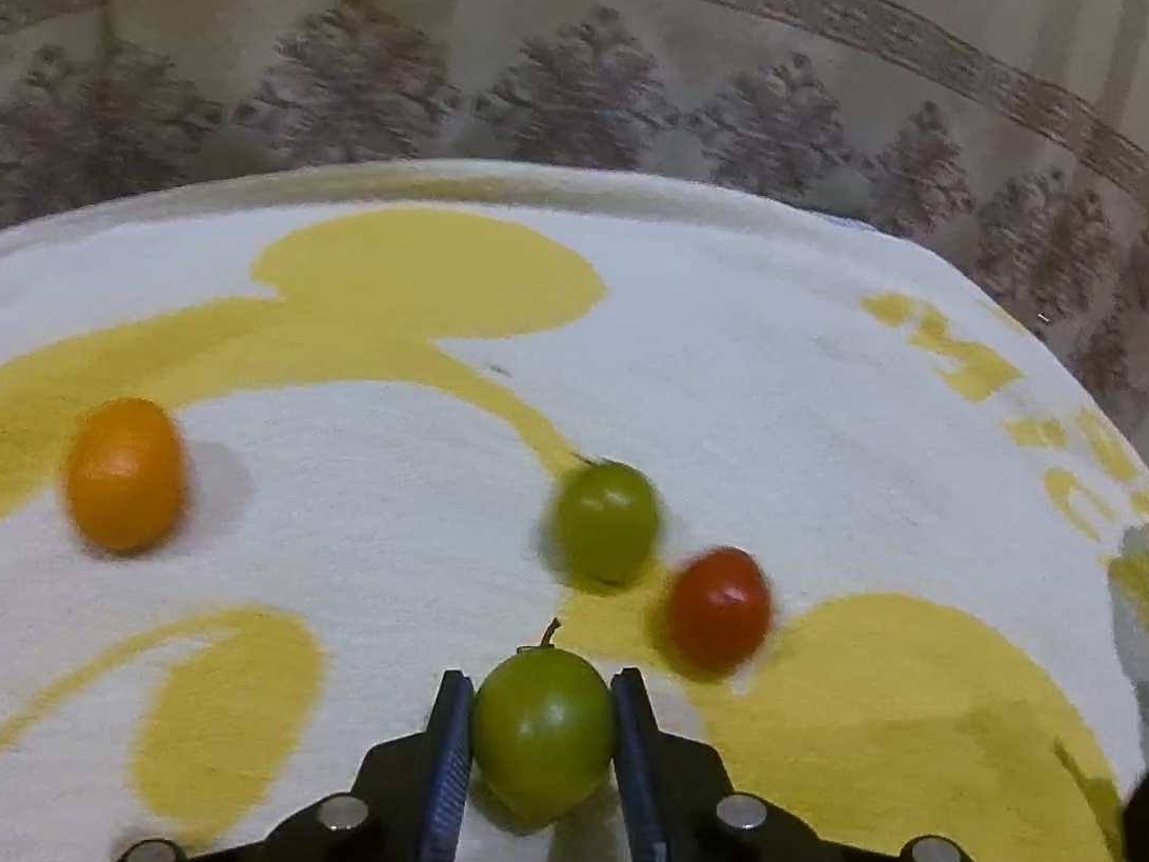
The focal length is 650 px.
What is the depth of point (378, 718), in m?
0.133
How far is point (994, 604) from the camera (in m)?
0.173
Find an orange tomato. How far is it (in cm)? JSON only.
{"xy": [125, 475], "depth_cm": 13.7}
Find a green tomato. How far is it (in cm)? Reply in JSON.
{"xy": [544, 743], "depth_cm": 11.0}
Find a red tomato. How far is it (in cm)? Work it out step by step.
Location: (718, 606)
Endpoints: (664, 645), (767, 583)
Size in pixels = sqrt((767 - 664)**2 + (645 - 583)**2) = 120 px
Real size ~ 2.8 cm
Depth = focal length * real size / size in pixels = 650 * 2.8 / 120 = 15.2 cm
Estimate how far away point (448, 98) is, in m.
0.348
